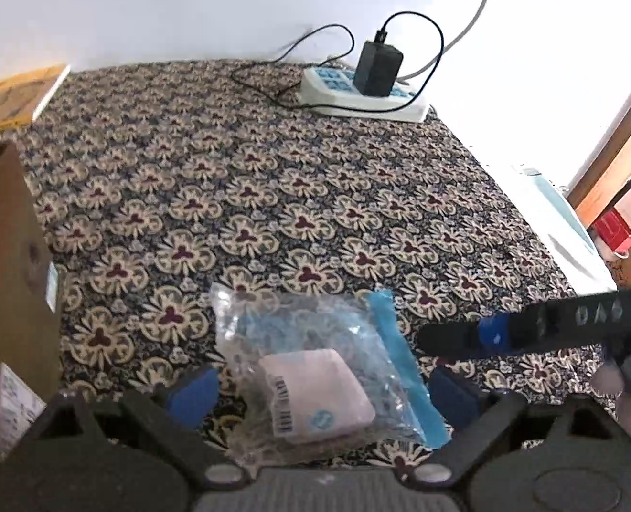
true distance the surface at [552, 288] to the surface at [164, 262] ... 14.0 inches
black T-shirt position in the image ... not found
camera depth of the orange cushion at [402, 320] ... not in frame
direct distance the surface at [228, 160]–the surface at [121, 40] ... 13.7 inches
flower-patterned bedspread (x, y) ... [270, 195]
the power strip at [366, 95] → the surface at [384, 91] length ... 0.9 inches
